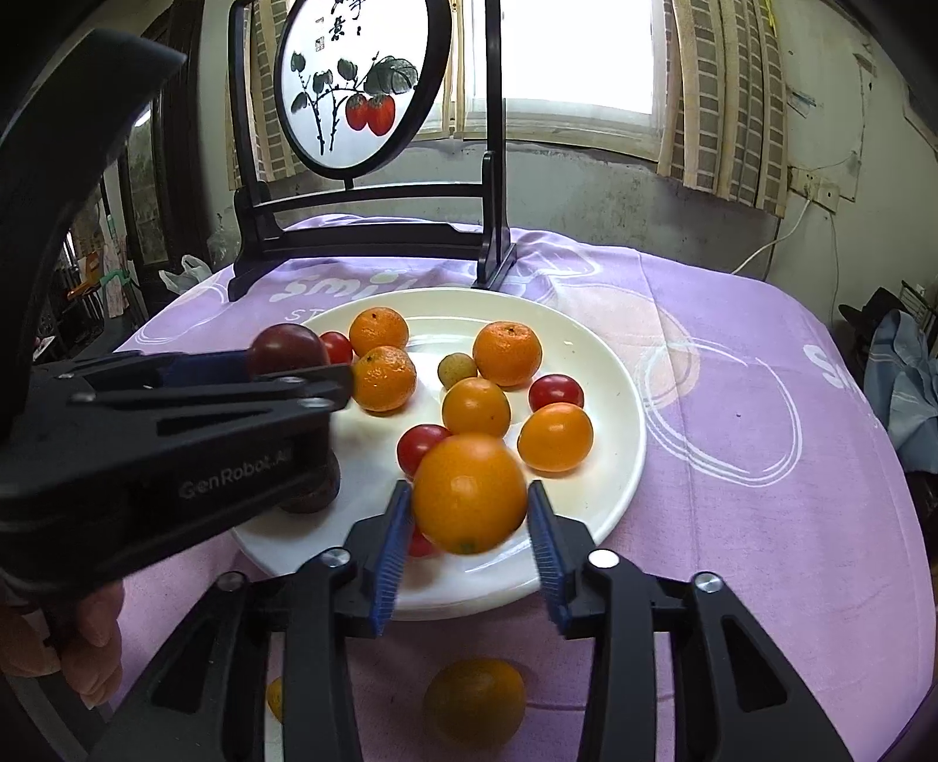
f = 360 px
Comparing how far the white oval plate and the brownish-orange round fruit @ (470, 490) are from the camera, the nearer is the brownish-orange round fruit.
The brownish-orange round fruit @ (470, 490) is roughly 3.3 centimetres across.
